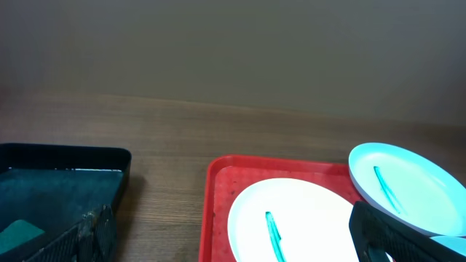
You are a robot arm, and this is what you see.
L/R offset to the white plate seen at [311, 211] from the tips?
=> right 10.8cm
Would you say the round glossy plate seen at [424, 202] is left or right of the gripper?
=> right
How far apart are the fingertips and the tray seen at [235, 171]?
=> 28.9cm
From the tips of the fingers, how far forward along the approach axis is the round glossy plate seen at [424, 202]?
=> 21.1cm
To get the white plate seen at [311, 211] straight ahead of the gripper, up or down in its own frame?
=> down
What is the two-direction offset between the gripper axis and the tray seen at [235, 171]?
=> right 0.3cm / down 15.4cm
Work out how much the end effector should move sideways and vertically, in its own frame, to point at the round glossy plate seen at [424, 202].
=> right 30.2cm / down 19.0cm
